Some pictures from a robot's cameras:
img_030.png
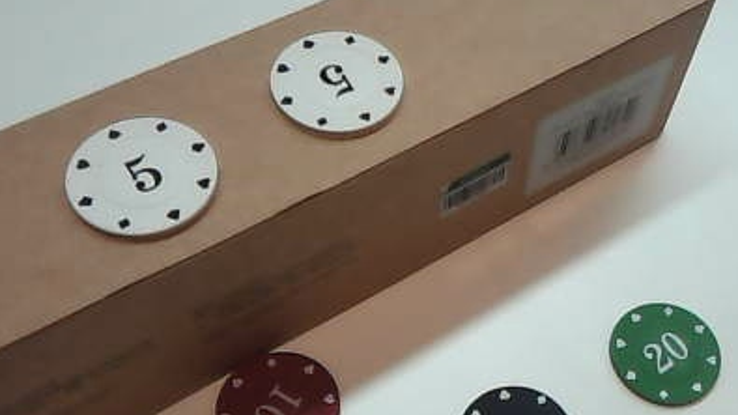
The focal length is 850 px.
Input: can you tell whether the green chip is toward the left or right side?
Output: right
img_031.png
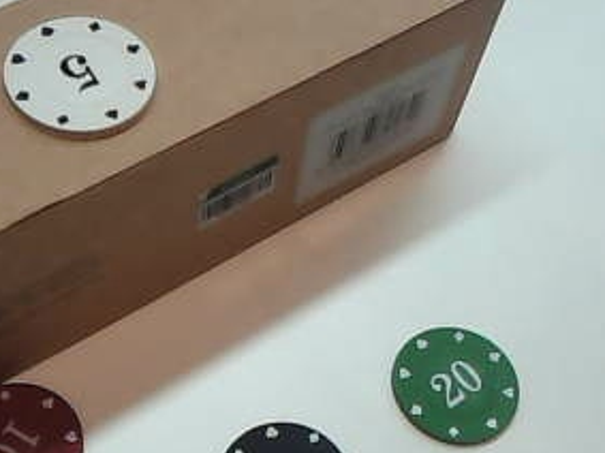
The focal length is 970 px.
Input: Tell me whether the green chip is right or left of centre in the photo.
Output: right
